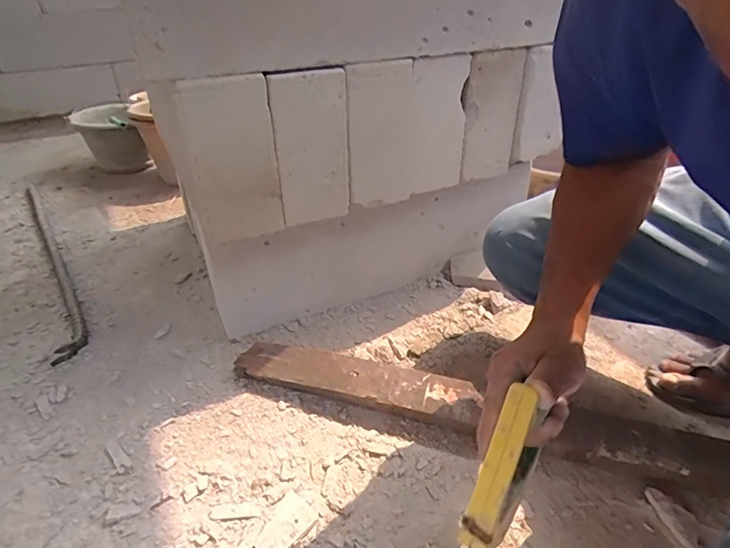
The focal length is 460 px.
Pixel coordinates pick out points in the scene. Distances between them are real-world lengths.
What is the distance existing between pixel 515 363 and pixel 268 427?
1.170 ft

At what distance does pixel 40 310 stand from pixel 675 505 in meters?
0.98

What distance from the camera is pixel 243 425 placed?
59.9 cm

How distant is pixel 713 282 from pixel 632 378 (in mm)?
271

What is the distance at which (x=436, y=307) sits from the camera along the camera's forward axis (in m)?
0.80

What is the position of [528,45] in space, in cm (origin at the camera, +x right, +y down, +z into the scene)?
(23.5, -32.8, 65.4)

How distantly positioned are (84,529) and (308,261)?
43.1 cm

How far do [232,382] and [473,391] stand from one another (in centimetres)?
34.0

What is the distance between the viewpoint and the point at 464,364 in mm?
683

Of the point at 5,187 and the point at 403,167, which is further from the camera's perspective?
the point at 5,187

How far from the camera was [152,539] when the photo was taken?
0.48 meters

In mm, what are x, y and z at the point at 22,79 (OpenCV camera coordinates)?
(-1209, -688, 1612)

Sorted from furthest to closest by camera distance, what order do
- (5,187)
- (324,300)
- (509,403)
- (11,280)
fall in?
(5,187)
(11,280)
(324,300)
(509,403)

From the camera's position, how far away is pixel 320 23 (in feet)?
1.71

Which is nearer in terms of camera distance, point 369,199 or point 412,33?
point 412,33

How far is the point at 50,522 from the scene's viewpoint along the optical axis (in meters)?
0.50

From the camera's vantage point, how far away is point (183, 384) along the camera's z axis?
2.156 feet

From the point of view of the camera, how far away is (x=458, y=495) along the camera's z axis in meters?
0.51

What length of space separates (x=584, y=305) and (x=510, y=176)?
47.1 cm

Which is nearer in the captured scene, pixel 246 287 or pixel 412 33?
pixel 412 33

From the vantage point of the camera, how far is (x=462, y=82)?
64.7 centimetres

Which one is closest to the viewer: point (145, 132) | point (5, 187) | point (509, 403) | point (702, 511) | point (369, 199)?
point (509, 403)

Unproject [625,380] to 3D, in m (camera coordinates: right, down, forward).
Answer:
(0.373, 0.152, 0.652)
